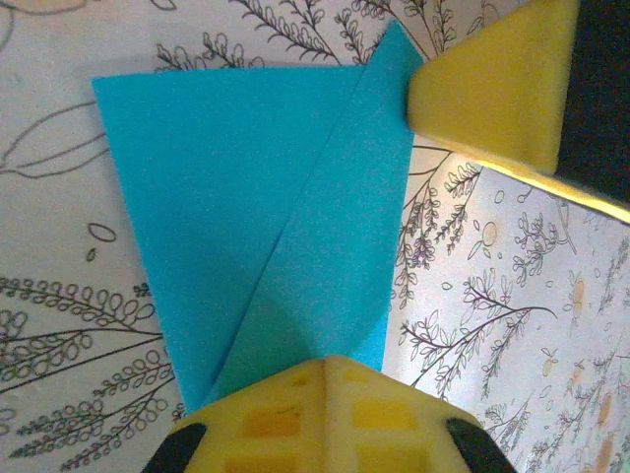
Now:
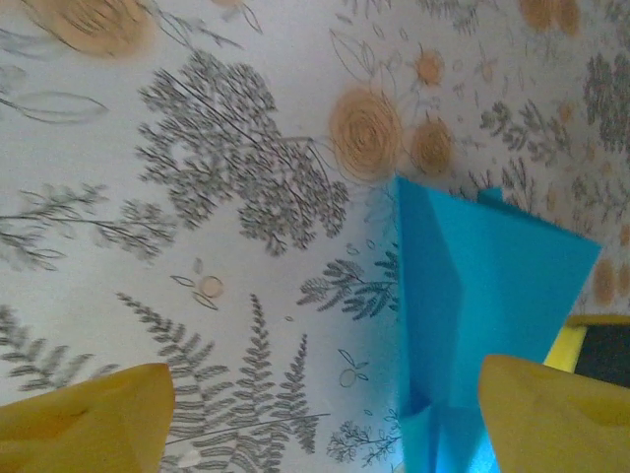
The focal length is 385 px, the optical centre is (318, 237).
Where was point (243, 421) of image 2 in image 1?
out of view
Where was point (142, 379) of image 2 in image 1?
on the gripper
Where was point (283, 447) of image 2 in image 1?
out of view
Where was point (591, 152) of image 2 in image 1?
out of view
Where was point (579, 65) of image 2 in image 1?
out of view
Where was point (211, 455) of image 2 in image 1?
out of view
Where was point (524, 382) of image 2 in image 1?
on the gripper
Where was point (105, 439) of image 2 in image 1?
on the gripper
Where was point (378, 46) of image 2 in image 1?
out of view
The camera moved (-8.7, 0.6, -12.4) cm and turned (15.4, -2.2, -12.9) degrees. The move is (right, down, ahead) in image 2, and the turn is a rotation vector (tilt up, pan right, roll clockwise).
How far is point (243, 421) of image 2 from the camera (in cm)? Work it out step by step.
Same point in image 1: out of view, so can't triangulate
Estimated depth ≈ 13.9 cm
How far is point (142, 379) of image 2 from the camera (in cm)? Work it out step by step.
Same point in image 1: it moves with the camera, so can't triangulate
Estimated depth ≈ 8.1 cm
